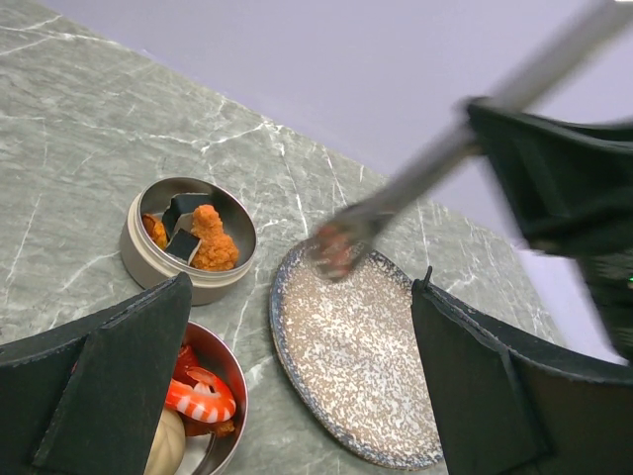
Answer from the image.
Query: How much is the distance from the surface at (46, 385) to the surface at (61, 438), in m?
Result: 0.013 meters.
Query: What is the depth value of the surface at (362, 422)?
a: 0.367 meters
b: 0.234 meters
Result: a
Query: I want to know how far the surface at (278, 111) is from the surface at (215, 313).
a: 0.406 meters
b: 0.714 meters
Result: a
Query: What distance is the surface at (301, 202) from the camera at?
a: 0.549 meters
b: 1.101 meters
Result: a
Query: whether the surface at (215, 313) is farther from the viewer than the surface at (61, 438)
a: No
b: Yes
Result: b
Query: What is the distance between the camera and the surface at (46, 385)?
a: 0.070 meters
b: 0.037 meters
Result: a
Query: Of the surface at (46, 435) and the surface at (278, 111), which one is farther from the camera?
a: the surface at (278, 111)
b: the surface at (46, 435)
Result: a
